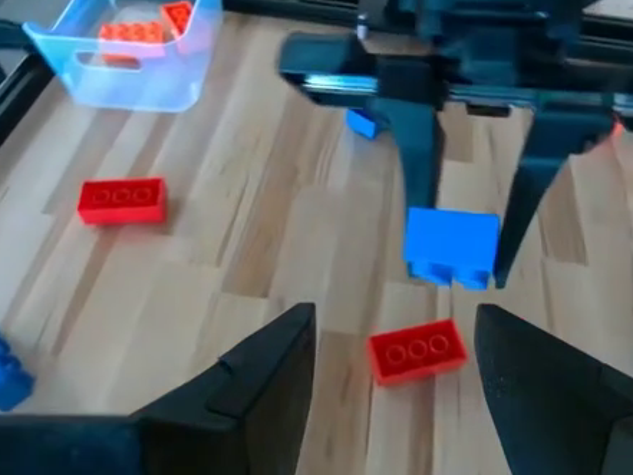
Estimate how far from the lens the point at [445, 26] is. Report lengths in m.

0.178 m

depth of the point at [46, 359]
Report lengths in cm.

34.1 cm

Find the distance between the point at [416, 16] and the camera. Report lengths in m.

0.187 m

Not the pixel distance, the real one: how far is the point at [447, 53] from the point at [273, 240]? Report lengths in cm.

23.9 cm

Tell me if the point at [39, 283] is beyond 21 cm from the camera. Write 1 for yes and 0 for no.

1

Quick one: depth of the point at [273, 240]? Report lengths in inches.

15.6 in

